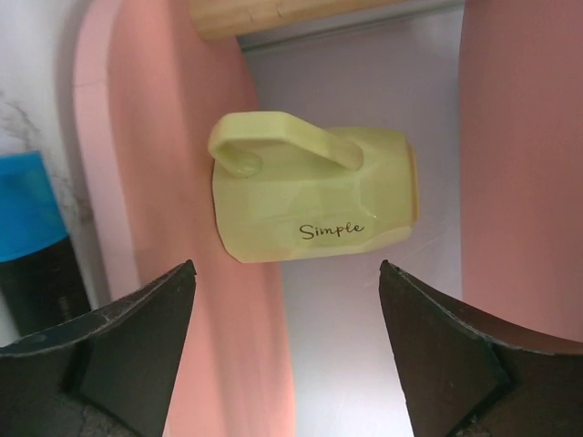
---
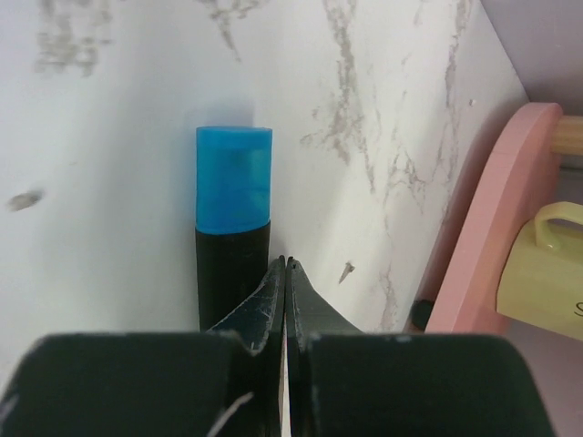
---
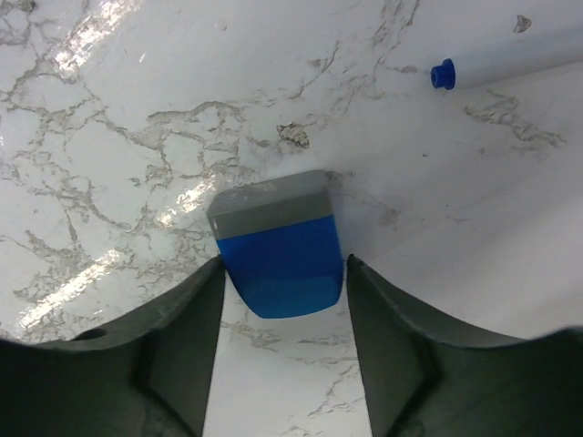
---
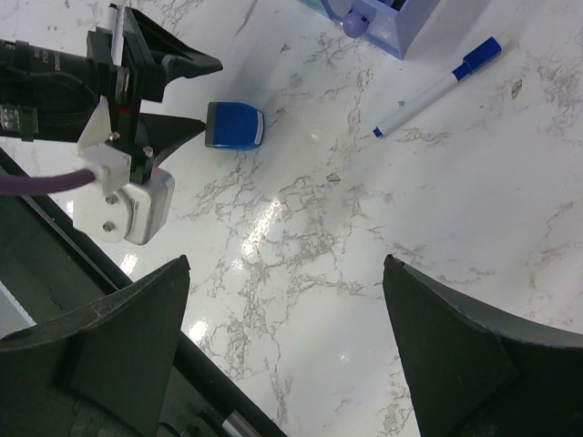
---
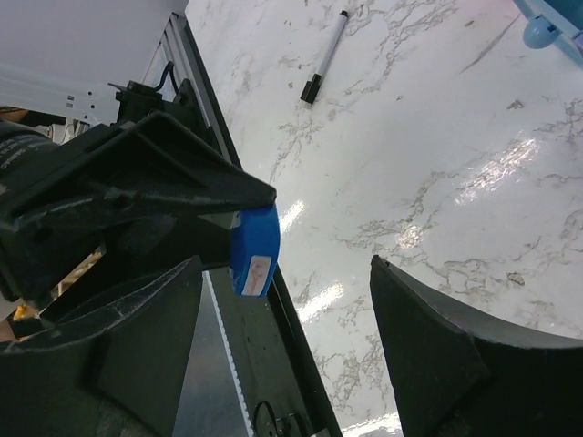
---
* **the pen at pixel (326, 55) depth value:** 16 inches
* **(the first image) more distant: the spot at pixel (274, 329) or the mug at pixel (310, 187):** the spot at pixel (274, 329)
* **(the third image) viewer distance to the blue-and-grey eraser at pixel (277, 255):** 5 inches
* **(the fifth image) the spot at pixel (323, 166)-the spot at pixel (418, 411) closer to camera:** the spot at pixel (418, 411)
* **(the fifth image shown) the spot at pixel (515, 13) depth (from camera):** 10 inches
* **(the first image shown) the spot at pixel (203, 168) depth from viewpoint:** 8 inches
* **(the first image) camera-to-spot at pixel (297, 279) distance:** 14 inches
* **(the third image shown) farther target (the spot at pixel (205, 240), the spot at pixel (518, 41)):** the spot at pixel (205, 240)
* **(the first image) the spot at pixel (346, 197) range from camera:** 7 inches
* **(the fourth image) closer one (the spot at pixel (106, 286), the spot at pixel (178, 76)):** the spot at pixel (178, 76)
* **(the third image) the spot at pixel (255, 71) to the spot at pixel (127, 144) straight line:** 2 inches
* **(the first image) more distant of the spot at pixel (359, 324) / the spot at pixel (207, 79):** the spot at pixel (359, 324)
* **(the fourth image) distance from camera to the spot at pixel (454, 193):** 11 inches
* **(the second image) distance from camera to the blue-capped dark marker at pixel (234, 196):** 4 inches
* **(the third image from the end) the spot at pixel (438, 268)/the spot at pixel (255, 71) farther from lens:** the spot at pixel (438, 268)
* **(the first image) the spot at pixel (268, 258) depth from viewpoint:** 9 inches
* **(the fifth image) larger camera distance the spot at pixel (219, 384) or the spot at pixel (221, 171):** the spot at pixel (219, 384)
